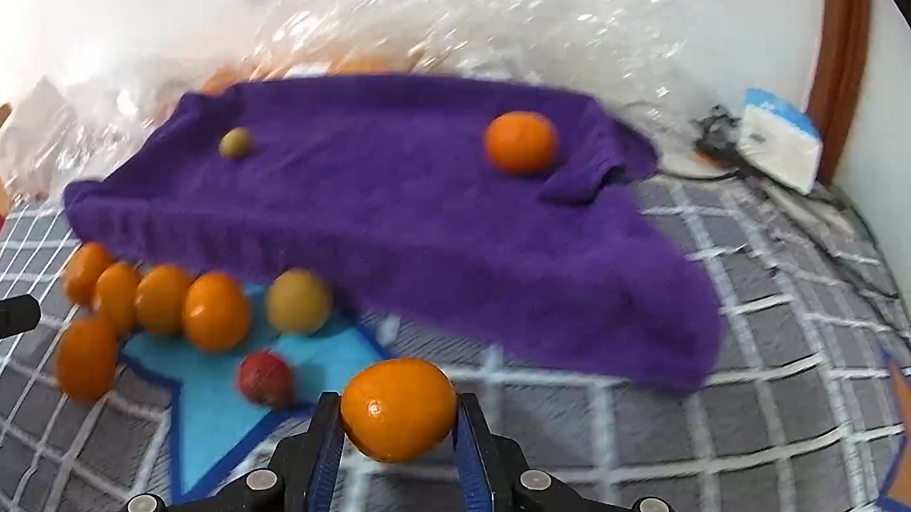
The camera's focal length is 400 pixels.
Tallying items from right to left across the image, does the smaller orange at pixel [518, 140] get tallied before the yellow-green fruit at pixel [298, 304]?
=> yes
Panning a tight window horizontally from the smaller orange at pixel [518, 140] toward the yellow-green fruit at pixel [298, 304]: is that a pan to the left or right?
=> left
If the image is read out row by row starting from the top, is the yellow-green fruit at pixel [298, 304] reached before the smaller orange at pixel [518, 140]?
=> no
